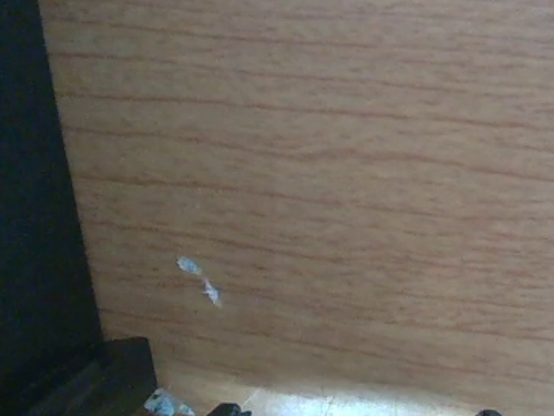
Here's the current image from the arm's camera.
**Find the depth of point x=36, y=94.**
104 millimeters

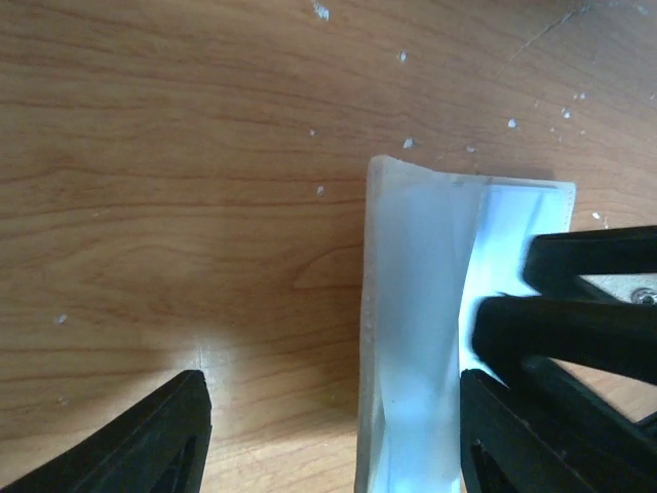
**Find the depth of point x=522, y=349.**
82 millimeters

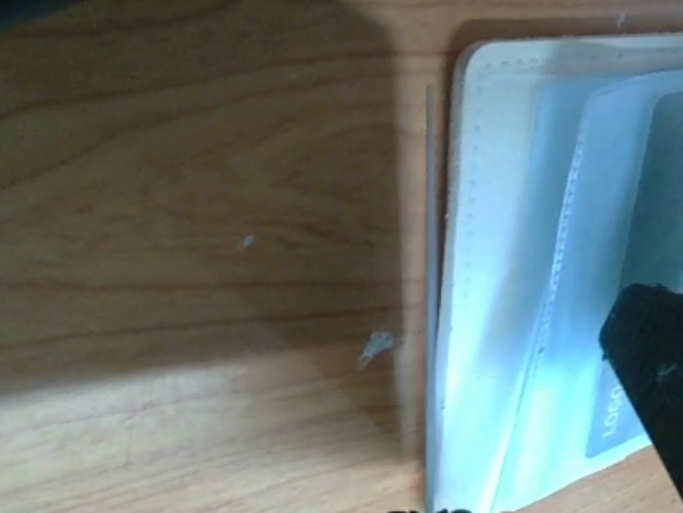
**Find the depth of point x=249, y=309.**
108 millimeters

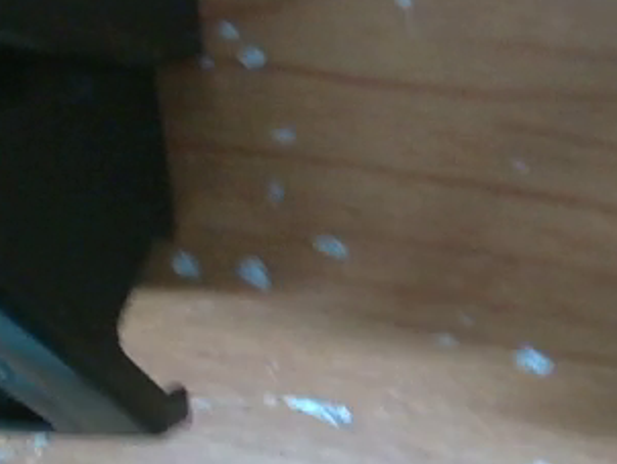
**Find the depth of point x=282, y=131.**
126 millimeters

